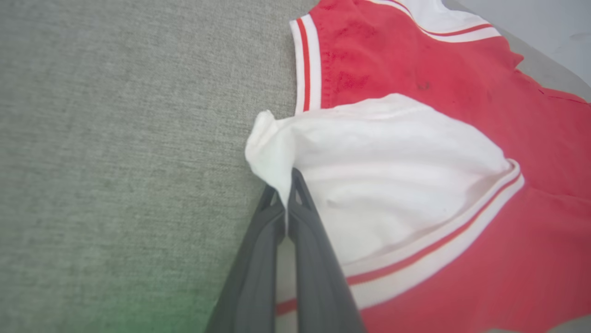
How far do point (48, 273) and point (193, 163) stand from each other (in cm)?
6.1

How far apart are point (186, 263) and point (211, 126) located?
0.06 m

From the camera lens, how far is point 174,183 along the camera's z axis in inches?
3.75

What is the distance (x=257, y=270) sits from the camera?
62mm

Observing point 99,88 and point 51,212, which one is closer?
point 51,212

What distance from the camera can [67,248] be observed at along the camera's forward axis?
3.00 inches

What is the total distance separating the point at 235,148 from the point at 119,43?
0.08 meters

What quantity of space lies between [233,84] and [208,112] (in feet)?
0.07

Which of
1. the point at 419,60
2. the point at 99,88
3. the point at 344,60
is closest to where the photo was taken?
the point at 99,88

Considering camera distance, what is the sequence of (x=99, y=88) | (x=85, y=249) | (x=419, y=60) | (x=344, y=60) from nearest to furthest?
(x=85, y=249) → (x=99, y=88) → (x=344, y=60) → (x=419, y=60)

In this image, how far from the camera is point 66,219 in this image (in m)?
0.08

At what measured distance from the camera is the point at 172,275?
0.275 ft

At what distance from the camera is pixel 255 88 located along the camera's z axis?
12.6 cm

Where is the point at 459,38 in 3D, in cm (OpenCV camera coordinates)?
(14.4, -10.4, 19.4)

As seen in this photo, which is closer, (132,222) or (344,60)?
(132,222)

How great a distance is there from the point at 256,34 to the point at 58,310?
15.7 centimetres

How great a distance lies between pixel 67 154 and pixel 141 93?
39mm

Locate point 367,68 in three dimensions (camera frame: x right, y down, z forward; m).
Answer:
(0.046, -0.056, 0.143)

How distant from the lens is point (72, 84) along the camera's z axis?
0.10 m

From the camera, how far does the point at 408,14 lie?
178 mm

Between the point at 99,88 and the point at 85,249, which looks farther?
the point at 99,88

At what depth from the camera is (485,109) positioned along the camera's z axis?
181mm

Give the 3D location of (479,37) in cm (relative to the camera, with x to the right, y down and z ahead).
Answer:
(16.4, -10.7, 19.4)
